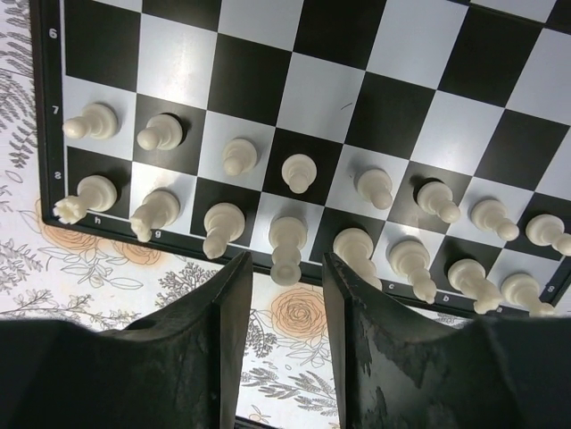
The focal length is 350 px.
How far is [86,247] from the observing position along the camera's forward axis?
20.5 cm

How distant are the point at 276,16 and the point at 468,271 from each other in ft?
0.484

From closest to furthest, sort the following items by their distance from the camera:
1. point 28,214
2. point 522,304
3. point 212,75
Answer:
point 212,75, point 522,304, point 28,214

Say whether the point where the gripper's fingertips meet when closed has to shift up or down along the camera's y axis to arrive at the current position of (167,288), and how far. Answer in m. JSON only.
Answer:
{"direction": "down", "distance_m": 0.024}

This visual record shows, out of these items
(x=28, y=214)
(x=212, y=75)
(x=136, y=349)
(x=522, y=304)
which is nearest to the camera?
(x=136, y=349)

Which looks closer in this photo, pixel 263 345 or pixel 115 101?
pixel 115 101

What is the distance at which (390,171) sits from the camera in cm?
16.2

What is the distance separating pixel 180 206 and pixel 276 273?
0.065 meters

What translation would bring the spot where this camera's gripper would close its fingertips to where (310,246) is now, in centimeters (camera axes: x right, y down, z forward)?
(1.3, -0.5, 3.1)

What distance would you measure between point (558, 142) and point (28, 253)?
11.31 inches

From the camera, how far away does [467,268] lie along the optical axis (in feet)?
0.575

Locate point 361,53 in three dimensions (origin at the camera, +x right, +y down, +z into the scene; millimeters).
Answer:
(30, -68, 143)

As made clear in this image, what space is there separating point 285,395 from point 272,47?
0.733 ft

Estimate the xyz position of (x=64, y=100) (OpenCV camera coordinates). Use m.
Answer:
(-0.101, -0.053, 0.155)

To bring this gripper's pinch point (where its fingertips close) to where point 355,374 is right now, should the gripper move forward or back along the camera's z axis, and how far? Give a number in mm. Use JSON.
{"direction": "back", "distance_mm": 71}

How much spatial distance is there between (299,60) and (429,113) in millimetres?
61

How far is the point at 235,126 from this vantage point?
157mm

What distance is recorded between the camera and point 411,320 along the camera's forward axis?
0.077 meters

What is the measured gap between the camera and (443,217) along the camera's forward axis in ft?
0.488

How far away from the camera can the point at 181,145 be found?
16.1cm

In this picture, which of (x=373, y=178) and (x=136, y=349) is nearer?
(x=136, y=349)

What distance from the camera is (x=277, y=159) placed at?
0.532ft

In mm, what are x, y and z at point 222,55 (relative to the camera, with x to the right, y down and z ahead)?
(-28, -68, 145)

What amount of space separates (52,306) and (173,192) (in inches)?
5.11

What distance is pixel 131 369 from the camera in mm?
47

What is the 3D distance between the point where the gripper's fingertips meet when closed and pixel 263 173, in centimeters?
4.5

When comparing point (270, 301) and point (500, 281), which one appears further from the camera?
point (270, 301)
